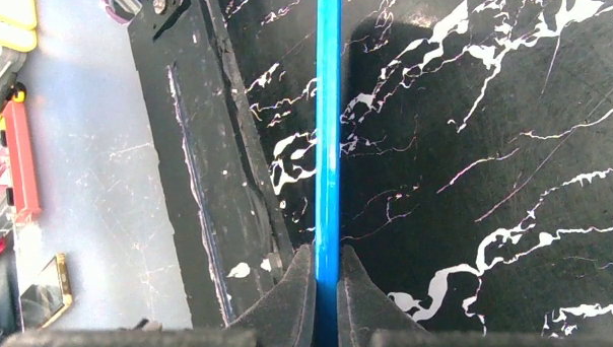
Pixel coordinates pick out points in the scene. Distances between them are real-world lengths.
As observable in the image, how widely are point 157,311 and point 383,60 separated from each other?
34.7 cm

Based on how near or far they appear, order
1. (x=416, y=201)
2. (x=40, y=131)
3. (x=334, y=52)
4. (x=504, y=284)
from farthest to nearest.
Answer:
(x=40, y=131), (x=416, y=201), (x=504, y=284), (x=334, y=52)

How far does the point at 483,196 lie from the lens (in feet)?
0.819

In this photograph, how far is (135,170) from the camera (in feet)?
1.698

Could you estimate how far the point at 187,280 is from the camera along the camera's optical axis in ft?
1.429

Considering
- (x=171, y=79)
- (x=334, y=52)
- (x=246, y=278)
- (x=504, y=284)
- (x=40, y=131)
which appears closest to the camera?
(x=334, y=52)

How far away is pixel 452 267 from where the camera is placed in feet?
0.848

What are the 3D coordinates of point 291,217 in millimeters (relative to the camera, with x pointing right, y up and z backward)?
(-11, -35, -350)

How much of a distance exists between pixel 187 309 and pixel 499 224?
31.4 cm

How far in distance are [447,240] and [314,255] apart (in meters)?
0.160

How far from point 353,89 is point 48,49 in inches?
24.09

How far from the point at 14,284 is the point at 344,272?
0.887 m

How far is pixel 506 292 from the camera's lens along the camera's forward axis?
0.236m

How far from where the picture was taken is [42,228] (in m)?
0.698

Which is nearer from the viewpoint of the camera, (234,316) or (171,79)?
(234,316)

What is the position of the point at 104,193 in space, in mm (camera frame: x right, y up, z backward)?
(-253, -26, -565)

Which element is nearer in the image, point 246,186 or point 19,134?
point 246,186

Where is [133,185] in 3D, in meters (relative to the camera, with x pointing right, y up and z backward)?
(-0.198, -0.014, -0.518)

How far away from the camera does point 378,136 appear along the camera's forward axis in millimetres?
302

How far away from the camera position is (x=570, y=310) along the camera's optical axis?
21.4 centimetres

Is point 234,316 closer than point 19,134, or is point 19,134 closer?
point 234,316

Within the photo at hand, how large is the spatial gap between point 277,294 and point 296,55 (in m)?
0.288

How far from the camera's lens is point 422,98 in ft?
0.922
